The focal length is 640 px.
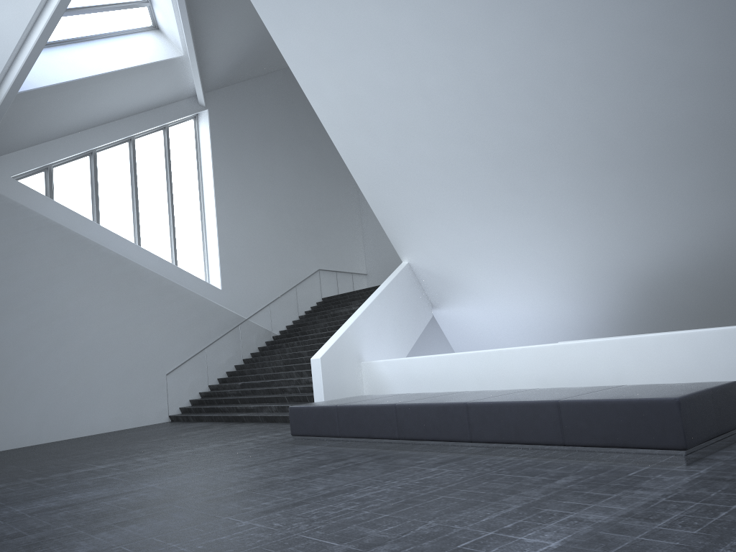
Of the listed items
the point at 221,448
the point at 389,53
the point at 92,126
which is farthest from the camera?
the point at 92,126

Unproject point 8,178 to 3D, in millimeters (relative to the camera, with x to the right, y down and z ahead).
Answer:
(-8224, -2231, 14601)

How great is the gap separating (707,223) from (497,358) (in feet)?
13.7

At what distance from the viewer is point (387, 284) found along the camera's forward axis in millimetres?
16303

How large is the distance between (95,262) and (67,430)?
4142 mm

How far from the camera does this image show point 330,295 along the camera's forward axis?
24601 millimetres

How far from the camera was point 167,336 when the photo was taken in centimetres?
1773

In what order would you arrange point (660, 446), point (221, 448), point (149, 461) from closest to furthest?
1. point (660, 446)
2. point (149, 461)
3. point (221, 448)

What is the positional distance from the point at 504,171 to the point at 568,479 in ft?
26.6

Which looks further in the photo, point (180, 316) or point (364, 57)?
point (180, 316)

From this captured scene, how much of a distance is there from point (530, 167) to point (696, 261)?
3.42 metres

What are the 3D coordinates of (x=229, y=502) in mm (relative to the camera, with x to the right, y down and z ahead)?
(-1253, 2054, 5773)

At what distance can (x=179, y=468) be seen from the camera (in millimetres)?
8275

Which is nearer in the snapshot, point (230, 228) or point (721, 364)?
point (721, 364)

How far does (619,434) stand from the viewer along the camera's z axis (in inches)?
226

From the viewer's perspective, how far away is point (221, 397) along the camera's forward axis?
17.5 m

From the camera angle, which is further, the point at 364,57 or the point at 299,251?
the point at 299,251

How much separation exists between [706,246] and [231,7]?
13242 millimetres

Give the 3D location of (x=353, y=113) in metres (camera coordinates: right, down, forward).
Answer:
(-0.30, -3.46, 13.61)

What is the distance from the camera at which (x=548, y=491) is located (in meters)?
4.97

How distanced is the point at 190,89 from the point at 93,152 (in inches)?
151

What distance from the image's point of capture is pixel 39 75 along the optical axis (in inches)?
543

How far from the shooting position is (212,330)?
19.2 metres
